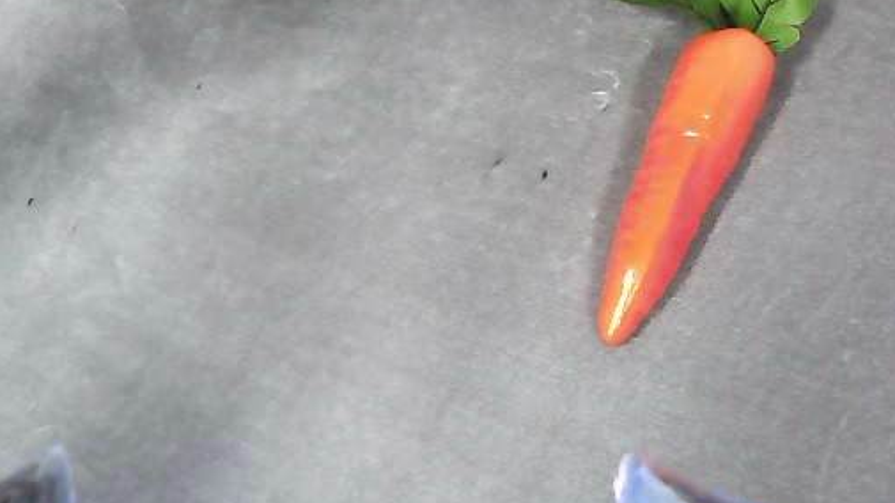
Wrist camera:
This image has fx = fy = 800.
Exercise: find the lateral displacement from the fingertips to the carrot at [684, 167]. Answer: 135 mm to the right.
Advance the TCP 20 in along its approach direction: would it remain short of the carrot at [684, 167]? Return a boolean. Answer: False
